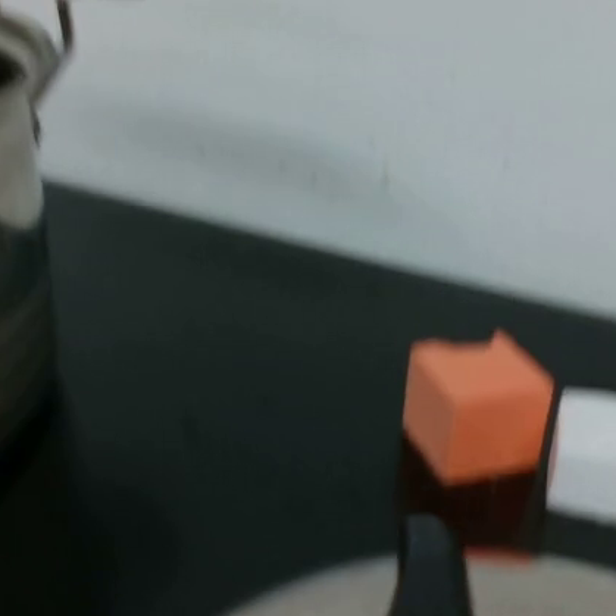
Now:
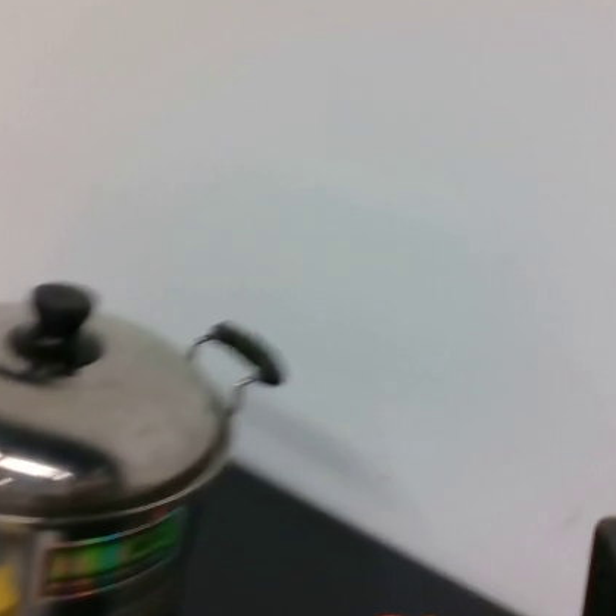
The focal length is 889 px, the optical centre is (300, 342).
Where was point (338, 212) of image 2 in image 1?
out of view
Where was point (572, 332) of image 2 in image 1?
out of view
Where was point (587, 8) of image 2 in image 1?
out of view
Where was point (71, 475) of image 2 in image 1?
out of view
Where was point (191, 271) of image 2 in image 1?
out of view
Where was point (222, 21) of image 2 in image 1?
out of view
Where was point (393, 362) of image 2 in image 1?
out of view
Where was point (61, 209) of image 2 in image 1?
out of view
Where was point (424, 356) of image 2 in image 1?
out of view
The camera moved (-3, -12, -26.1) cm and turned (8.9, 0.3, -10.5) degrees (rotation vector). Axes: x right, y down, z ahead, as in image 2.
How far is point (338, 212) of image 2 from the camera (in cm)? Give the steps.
Match in image 1: out of view, so can't triangulate
Depth by eye ≈ 68.0 cm
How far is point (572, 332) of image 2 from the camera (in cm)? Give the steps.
Match in image 1: out of view, so can't triangulate
Depth by eye ≈ 61.2 cm
